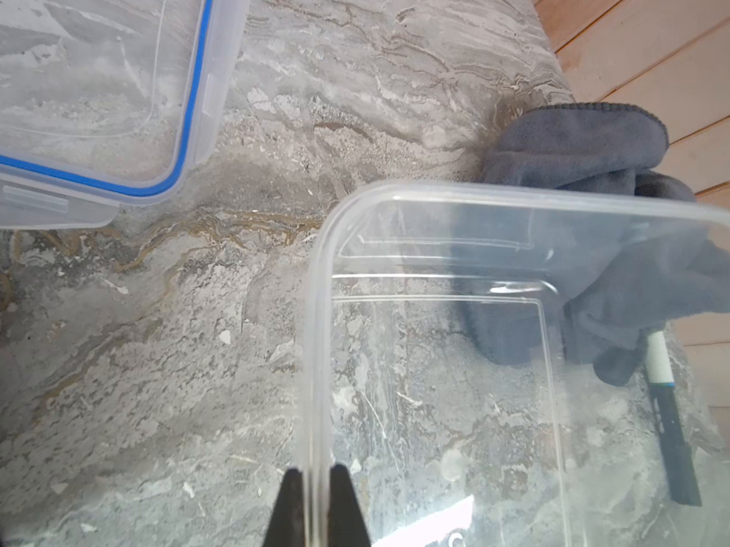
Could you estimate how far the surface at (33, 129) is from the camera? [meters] 0.142 m.
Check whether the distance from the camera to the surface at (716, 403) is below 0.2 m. No.
